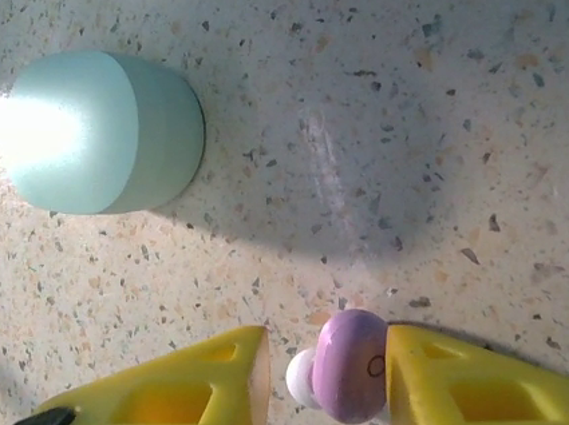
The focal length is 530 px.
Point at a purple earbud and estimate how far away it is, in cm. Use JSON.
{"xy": [352, 366], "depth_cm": 9.2}
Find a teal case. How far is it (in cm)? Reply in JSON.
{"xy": [103, 132], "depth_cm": 11.8}
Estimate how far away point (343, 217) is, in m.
0.113
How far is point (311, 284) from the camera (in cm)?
11.7
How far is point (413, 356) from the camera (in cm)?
7.6
